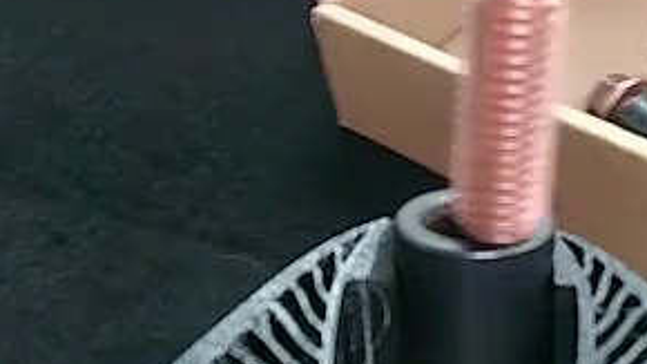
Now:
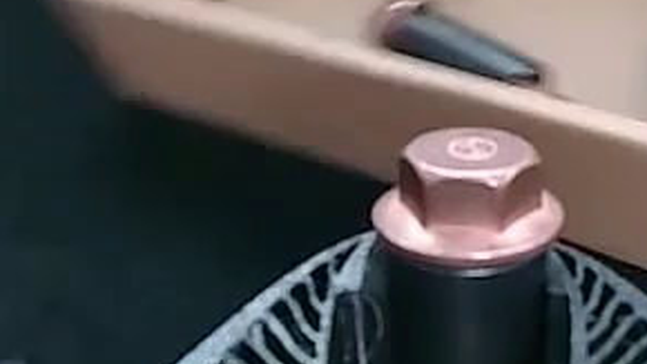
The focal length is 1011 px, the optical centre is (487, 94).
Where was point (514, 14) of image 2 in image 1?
out of view
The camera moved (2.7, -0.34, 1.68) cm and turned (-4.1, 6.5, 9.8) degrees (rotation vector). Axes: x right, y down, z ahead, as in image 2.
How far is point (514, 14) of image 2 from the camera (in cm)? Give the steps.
Match in image 1: out of view, so can't triangulate
Depth ≈ 29.6 cm
